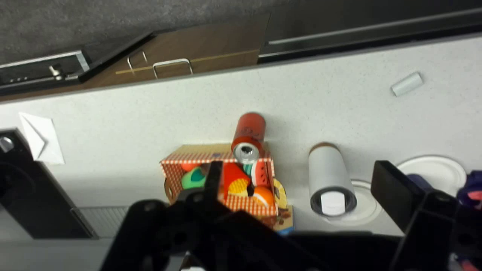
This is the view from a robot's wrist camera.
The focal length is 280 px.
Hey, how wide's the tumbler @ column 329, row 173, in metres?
0.081 m
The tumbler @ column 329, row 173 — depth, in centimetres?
56.1 cm
